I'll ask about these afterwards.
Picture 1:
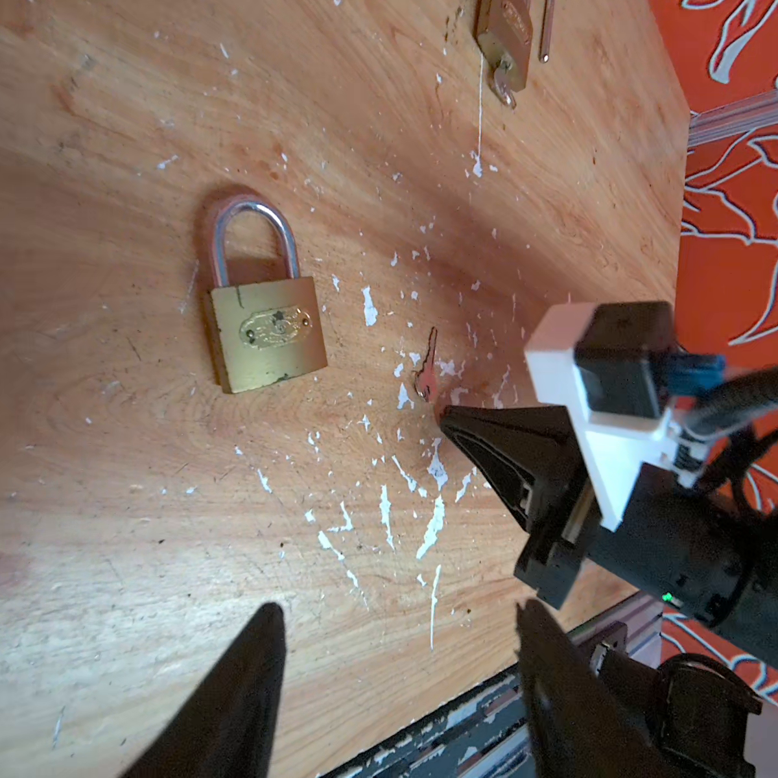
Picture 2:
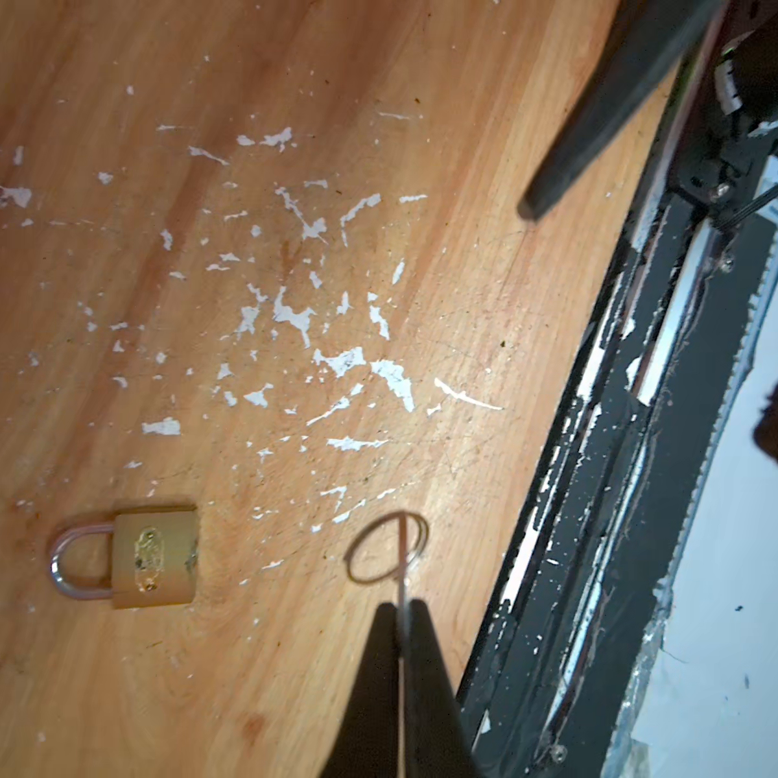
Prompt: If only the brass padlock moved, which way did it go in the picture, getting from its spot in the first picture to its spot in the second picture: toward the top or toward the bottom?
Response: toward the bottom

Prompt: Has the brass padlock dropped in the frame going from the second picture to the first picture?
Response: no

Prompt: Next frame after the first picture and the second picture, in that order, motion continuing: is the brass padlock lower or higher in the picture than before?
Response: lower

